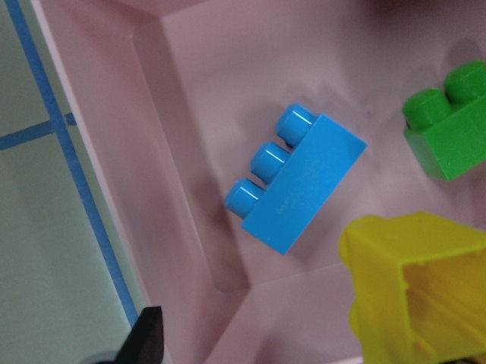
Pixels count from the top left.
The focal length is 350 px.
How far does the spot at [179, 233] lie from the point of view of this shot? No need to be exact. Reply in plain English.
From the viewpoint of this photo, the spot at [179, 233] is 249 millimeters away.
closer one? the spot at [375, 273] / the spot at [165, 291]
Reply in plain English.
Comparing how far the spot at [375, 273] and the spot at [165, 291] are from the camera, the nearer is the spot at [375, 273].
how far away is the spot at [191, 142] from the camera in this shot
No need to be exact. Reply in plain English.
The z-distance from the camera to the spot at [191, 142] is 272 millimeters.
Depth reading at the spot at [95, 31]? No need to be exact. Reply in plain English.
The camera is separated from the spot at [95, 31] by 208 millimeters.
